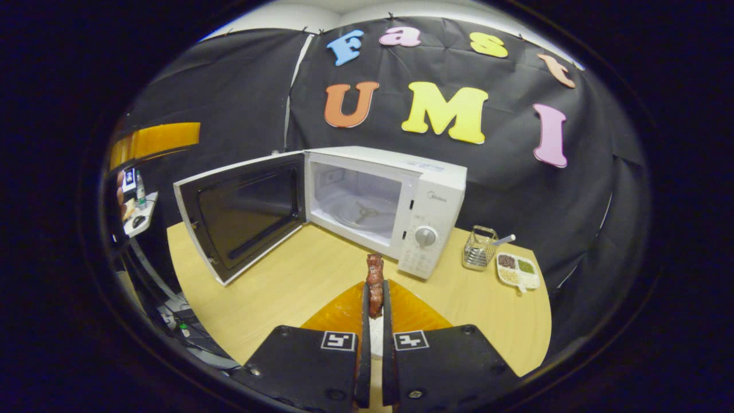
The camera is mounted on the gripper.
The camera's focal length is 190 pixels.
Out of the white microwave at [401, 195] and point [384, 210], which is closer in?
white microwave at [401, 195]

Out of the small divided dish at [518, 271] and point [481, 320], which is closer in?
point [481, 320]

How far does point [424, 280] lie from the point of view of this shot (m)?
0.388

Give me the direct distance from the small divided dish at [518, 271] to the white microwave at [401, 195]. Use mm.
440

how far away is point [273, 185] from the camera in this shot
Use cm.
41.3

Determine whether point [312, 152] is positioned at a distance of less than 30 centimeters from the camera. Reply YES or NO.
NO.

